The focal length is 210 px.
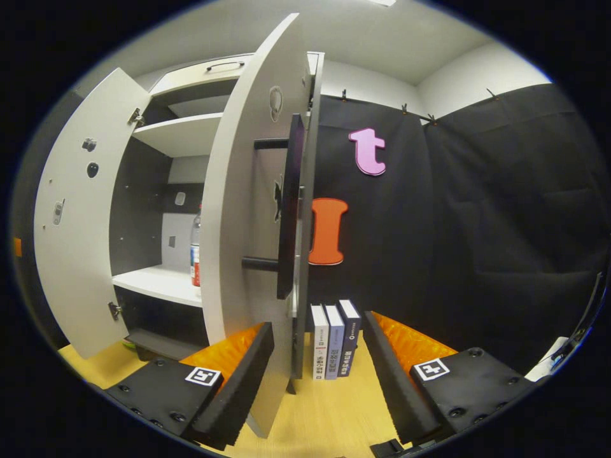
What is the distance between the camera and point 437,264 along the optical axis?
0.808 m

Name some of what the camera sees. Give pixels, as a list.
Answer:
- wooden tabletop (342, 413)
- bottle (195, 245)

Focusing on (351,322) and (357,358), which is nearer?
(351,322)

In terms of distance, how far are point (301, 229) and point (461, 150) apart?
3.194 ft

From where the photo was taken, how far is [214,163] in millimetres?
108

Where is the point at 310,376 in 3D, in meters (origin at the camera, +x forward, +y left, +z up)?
(0.440, -0.009, -0.486)

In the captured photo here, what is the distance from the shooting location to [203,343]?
1.404 feet

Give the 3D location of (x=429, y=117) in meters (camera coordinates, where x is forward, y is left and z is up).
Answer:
(0.925, -0.778, 0.819)

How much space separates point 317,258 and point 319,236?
0.093m

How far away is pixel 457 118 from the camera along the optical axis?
684 millimetres

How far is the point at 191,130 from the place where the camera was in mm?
388

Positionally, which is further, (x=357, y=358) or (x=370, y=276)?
(x=370, y=276)

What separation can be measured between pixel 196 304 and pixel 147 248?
35.0 centimetres

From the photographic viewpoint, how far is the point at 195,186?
23.40 inches

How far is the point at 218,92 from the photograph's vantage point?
15.74 inches

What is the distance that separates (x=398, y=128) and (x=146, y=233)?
1221mm

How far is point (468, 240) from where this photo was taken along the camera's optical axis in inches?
26.72

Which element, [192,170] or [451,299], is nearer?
[192,170]
